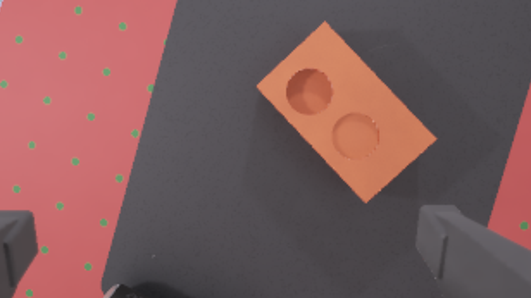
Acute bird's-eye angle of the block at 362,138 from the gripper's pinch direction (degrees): 47°
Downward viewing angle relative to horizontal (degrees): 84°
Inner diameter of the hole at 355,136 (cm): 3 centimeters
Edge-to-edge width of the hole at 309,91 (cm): 3 centimeters
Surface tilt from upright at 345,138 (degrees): 90°
